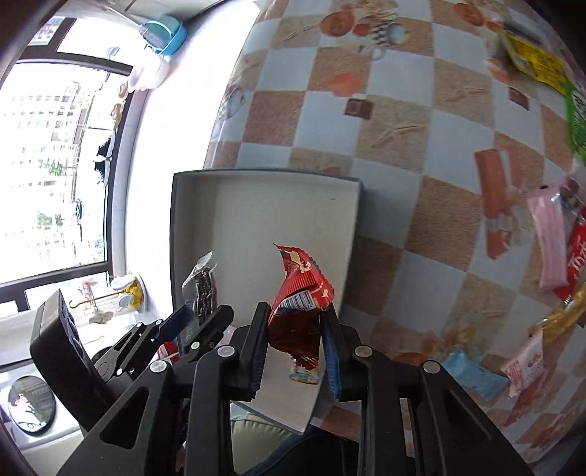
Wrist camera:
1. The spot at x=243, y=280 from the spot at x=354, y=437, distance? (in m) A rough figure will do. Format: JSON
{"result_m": 0.26}
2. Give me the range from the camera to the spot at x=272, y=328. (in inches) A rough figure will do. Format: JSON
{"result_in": 4}
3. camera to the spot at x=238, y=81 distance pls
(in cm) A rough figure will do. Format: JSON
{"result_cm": 22}
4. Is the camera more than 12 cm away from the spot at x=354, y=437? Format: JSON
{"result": true}
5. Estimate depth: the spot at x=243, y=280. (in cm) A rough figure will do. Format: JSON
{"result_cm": 24}
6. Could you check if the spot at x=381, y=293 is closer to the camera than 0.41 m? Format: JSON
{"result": true}
